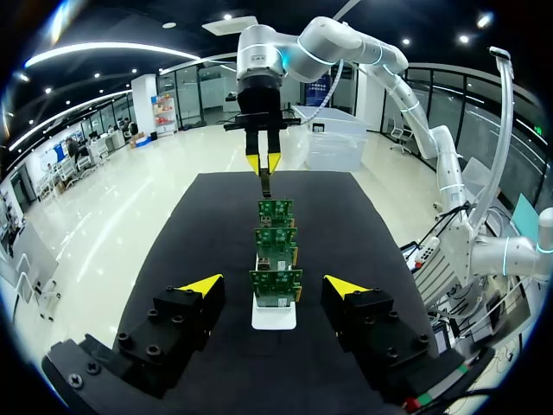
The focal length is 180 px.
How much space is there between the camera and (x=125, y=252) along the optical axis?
1314 millimetres

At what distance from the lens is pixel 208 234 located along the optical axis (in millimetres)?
471

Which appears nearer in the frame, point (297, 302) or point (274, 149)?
point (274, 149)

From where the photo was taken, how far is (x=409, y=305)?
285 millimetres

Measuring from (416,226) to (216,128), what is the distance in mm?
5402

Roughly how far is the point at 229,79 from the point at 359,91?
3.895 metres

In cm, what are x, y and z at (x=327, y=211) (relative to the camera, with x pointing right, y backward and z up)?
(15.5, -55.7, -0.3)

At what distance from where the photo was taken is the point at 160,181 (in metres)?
2.387

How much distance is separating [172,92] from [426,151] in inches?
257.44

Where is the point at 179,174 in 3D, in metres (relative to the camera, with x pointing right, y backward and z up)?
(-1.578, -2.556, 0.579)

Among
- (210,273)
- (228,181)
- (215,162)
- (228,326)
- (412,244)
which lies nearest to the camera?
(228,326)

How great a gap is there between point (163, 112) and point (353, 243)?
6324 millimetres

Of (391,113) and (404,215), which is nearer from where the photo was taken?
(404,215)

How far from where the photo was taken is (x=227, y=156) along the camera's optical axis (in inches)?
118.54

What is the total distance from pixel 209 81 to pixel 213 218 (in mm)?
5741

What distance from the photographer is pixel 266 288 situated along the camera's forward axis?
0.239 meters

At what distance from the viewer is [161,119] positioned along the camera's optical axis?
4.404 metres

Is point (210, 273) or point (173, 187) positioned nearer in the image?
point (210, 273)

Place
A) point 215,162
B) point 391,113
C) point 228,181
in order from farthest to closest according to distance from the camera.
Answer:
point 391,113, point 215,162, point 228,181

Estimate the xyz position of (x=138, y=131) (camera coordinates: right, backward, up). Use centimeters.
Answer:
(-463.0, -428.6, 260.9)

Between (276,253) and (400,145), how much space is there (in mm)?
4844

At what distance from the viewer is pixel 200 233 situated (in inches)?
18.70

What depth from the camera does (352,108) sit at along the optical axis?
15.085 ft
